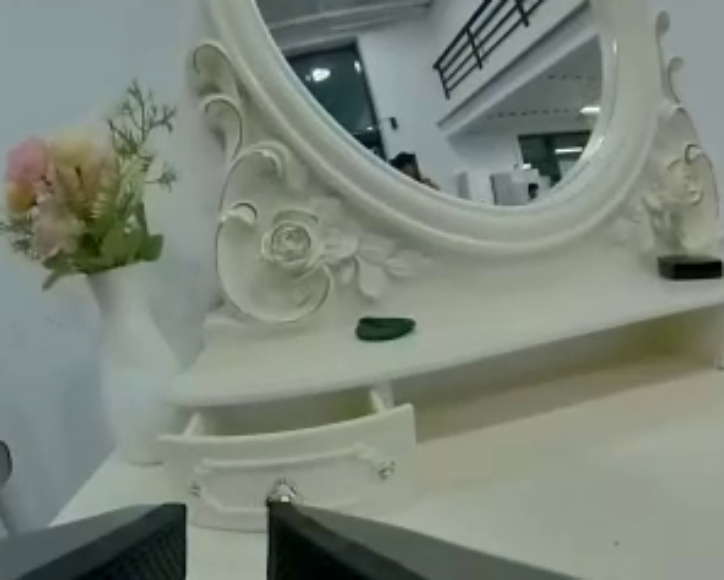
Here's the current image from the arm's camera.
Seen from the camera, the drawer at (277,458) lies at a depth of 0.209 m.
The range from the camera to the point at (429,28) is 4.244 m.
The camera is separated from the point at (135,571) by 0.062 m.
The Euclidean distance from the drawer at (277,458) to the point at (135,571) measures 0.151 m.
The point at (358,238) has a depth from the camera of 0.382 m.
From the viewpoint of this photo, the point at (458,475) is 0.276 m away.
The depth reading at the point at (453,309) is 0.398 m.
